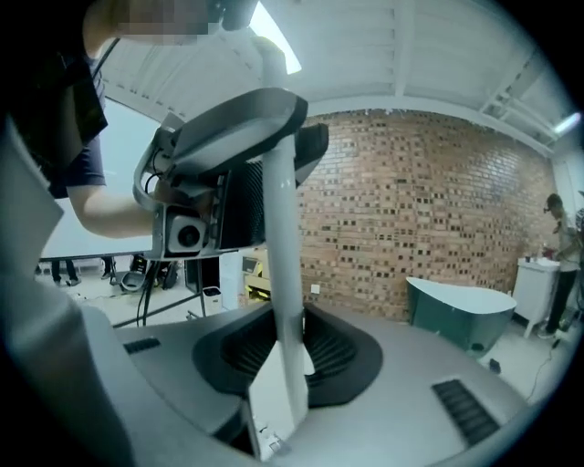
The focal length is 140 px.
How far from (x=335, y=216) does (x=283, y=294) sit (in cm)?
136.3

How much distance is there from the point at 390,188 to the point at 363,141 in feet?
1.92

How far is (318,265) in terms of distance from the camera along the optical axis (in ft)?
4.65

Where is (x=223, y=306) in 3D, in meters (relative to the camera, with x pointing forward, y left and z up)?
(1.391, 0.795, -0.874)

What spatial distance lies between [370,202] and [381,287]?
2.833ft

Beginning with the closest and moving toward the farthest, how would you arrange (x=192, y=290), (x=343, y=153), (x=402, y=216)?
(x=402, y=216)
(x=343, y=153)
(x=192, y=290)

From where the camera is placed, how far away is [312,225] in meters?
1.45

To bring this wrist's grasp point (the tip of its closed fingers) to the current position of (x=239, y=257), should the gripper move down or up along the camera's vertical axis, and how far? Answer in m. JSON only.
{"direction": "down", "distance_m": 0.217}

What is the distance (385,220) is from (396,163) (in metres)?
0.61

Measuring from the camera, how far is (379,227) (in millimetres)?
1191

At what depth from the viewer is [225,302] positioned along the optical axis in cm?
140.9

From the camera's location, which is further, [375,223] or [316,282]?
[316,282]

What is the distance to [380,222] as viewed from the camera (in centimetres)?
118.5

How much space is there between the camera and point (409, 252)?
107.1cm

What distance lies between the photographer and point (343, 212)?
4.347 ft

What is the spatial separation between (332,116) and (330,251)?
162.3 centimetres

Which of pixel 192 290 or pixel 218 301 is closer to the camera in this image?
pixel 218 301

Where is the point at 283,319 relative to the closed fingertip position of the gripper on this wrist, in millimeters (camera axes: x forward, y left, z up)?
(-16, -1, -11)

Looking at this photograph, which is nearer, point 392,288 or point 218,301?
point 392,288

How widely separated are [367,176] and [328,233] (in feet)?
2.36

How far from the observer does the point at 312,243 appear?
144.7cm

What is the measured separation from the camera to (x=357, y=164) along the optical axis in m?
1.26

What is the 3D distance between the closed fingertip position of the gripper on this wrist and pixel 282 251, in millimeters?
46

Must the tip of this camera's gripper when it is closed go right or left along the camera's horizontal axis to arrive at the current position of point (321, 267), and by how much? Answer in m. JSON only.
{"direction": "right", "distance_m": 0.329}

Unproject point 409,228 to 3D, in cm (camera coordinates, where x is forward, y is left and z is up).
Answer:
(107.5, -113.0, 3.6)

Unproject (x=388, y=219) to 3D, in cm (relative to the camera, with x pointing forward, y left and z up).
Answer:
(115.7, -93.4, 12.5)

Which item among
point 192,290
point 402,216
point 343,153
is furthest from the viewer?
point 192,290
